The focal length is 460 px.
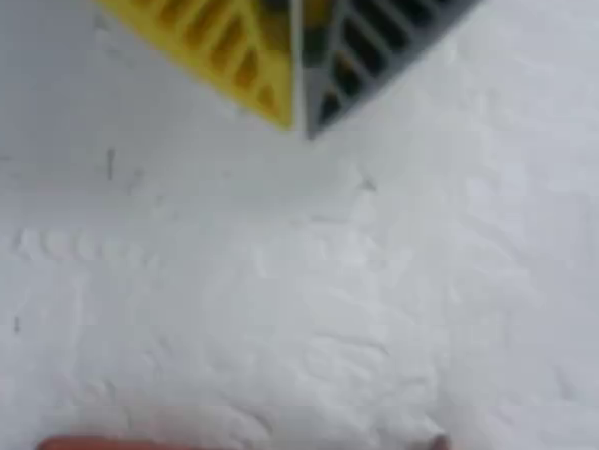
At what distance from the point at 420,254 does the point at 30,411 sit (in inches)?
5.08

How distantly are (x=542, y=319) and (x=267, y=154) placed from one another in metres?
0.10

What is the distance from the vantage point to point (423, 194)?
153 mm

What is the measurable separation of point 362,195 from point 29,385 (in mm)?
119

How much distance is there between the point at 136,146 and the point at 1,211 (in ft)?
0.16

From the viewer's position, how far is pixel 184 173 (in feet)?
0.49

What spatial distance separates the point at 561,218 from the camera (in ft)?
0.50

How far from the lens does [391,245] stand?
15.0 cm

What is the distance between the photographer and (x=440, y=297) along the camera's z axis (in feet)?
0.49

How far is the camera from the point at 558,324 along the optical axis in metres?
0.15

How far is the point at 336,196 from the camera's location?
152 millimetres

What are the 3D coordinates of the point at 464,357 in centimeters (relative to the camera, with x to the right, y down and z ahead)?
(5.1, 4.1, 14.5)

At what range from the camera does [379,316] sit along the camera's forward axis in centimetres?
14.6

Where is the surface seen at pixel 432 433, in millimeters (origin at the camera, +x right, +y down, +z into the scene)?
(40, 63, 140)

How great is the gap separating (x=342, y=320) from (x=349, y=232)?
0.03 metres

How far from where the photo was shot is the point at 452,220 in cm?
15.2

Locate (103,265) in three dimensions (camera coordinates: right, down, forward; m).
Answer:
(-0.062, 0.013, 0.144)

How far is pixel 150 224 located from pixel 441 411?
0.353 ft
